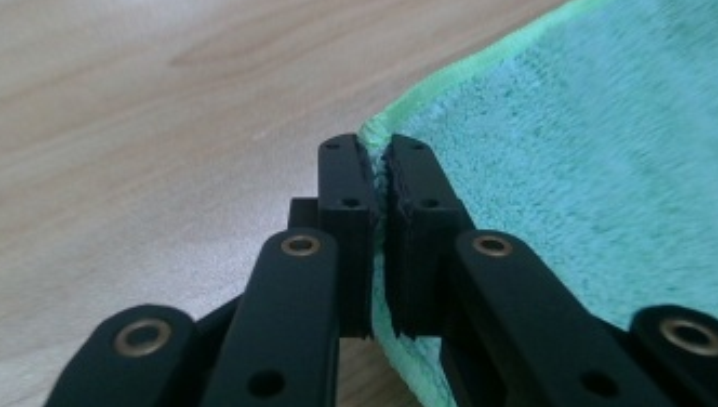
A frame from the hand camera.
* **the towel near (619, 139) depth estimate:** 162 millimetres.
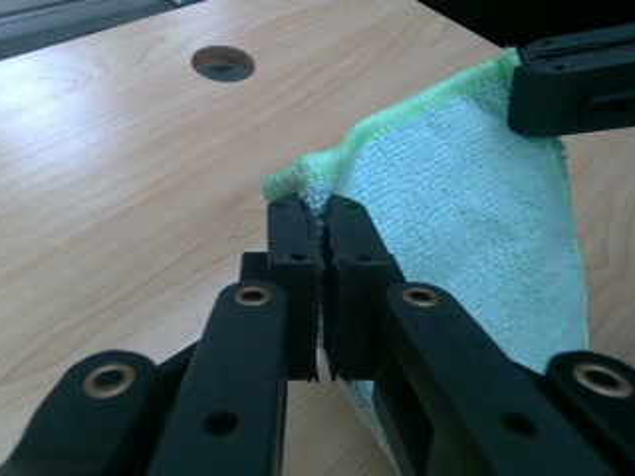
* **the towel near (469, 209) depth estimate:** 130 millimetres.
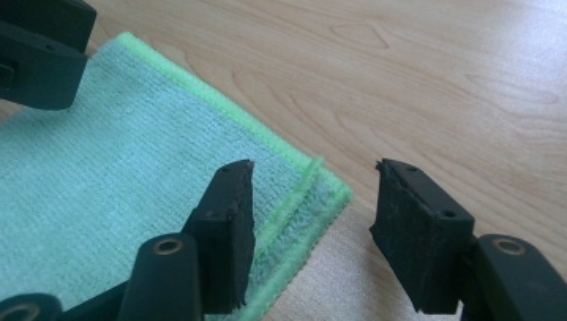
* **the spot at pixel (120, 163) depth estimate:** 110 millimetres.
